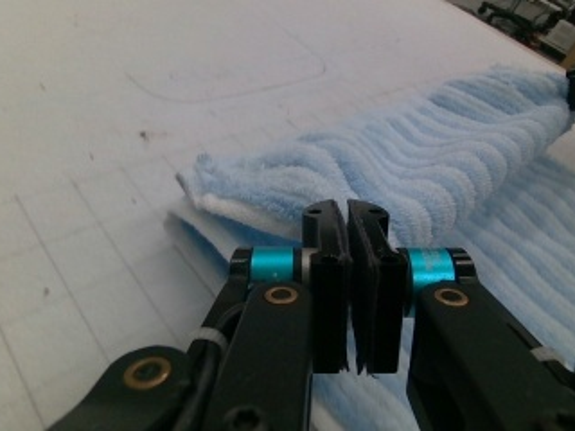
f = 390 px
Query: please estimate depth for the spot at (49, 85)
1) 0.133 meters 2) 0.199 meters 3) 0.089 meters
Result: 2) 0.199 meters
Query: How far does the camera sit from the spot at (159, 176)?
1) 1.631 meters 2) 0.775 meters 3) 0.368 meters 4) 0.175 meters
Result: 4) 0.175 meters
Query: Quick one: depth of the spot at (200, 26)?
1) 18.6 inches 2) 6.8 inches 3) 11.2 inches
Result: 3) 11.2 inches
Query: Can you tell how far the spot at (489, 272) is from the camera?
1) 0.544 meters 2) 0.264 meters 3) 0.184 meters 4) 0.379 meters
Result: 3) 0.184 meters
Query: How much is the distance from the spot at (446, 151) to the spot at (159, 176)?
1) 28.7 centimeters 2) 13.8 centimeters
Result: 2) 13.8 centimeters
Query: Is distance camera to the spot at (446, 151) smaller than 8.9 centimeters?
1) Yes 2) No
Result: 2) No
